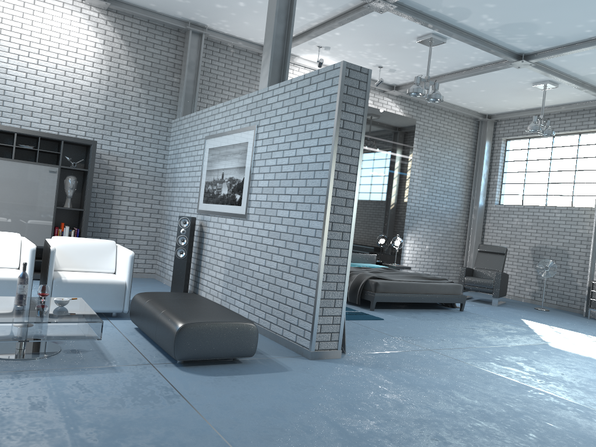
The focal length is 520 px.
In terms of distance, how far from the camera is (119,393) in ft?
10.1

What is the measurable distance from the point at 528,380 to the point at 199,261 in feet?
13.1

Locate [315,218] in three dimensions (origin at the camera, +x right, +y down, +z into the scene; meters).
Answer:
(0.15, -0.04, 4.42)

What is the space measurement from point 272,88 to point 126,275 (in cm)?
239

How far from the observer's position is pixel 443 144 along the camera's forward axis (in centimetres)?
1128

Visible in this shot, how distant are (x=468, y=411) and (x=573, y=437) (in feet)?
2.03

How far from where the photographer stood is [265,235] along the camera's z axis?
5164 mm

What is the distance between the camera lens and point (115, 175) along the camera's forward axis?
25.3 ft

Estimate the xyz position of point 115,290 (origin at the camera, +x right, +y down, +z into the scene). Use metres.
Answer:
(-1.76, 0.64, 4.97)

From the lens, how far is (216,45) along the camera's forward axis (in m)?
8.42

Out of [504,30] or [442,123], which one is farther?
[442,123]

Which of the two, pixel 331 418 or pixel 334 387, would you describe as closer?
pixel 331 418

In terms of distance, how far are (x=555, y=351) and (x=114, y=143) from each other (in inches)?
255

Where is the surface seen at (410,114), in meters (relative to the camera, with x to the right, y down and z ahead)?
(2.33, -2.27, 10.71)

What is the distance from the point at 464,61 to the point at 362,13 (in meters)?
2.53

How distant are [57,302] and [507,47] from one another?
6.87 m

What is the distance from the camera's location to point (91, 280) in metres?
4.87

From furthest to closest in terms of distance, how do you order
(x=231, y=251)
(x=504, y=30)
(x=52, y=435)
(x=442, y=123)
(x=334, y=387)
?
(x=442, y=123) > (x=504, y=30) > (x=231, y=251) > (x=334, y=387) > (x=52, y=435)

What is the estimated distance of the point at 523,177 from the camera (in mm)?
11209

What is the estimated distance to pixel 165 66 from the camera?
8007mm

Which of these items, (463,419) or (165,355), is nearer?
(463,419)

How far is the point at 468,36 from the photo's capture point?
7184mm

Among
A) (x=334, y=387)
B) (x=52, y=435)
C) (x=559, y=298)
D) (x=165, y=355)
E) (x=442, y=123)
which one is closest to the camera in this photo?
(x=52, y=435)
